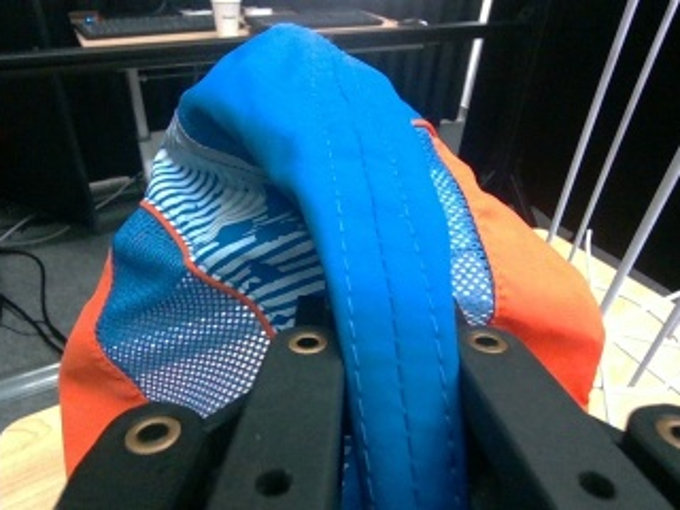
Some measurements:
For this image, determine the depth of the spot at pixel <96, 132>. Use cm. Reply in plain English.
The camera is separated from the spot at pixel <96, 132> by 194.5 cm.
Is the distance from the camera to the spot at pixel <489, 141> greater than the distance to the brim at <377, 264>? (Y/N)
Y.
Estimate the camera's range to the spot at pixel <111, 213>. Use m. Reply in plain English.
Looking through the camera, the spot at pixel <111, 213> is about 1.902 m away.
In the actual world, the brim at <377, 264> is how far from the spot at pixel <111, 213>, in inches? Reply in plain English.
The estimated distance from the spot at pixel <111, 213> to the brim at <377, 264> is 81.5 in.
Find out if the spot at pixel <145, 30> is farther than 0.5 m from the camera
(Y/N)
Y.
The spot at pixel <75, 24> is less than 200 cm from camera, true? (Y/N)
Y.
